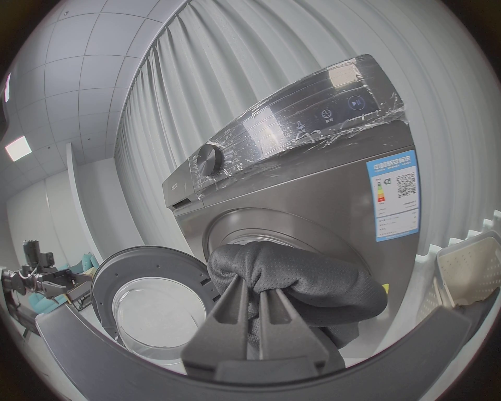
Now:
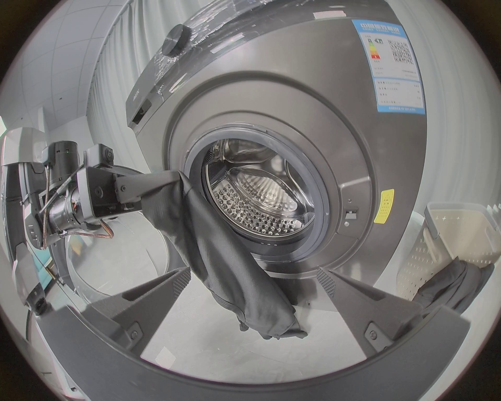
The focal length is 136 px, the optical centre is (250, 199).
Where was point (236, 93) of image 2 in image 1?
[266, 219]
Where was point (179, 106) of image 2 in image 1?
[218, 215]
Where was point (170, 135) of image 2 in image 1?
[209, 229]
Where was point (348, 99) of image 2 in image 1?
[350, 233]
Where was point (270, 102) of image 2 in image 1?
[293, 229]
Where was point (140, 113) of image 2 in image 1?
[180, 203]
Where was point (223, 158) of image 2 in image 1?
hidden
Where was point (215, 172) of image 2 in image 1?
hidden
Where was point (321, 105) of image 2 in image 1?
[331, 236]
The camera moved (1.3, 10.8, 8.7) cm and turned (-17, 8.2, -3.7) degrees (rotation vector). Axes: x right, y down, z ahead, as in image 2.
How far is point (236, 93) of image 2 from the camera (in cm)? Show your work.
Same point in image 1: (266, 219)
Lens distortion: too large to triangulate
Depth by eye ≈ 15.6 cm
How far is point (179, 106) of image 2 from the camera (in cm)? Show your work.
Same point in image 1: (218, 215)
Lens distortion: too large to triangulate
Depth by eye ≈ 19.3 cm
